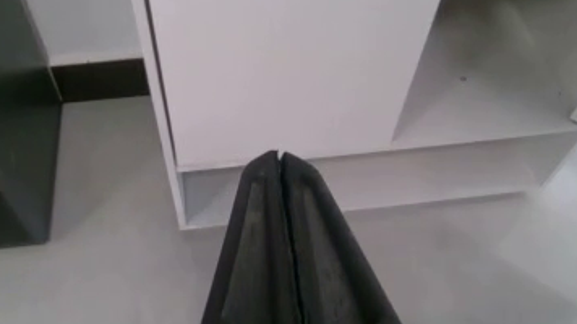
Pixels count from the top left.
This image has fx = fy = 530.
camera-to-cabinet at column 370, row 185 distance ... 610mm
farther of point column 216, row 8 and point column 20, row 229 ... point column 20, row 229
